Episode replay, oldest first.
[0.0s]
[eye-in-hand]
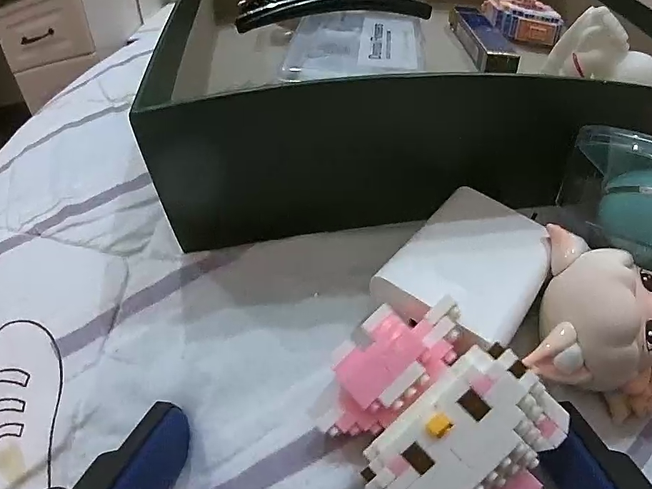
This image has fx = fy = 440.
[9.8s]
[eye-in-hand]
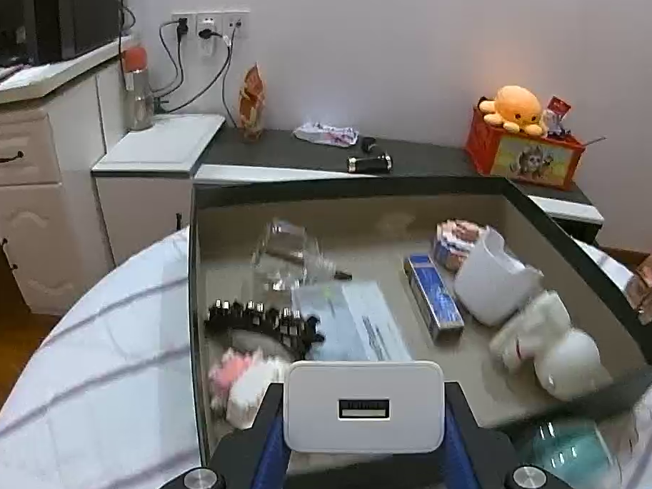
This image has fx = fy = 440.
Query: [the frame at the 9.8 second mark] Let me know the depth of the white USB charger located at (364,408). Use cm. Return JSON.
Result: {"result_cm": 9.8}
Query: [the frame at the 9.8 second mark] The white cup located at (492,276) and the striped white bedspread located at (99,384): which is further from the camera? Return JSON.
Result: {"result": "white cup"}
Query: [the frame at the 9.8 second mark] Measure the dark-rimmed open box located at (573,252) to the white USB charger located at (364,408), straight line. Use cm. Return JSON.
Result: {"result_cm": 27.1}
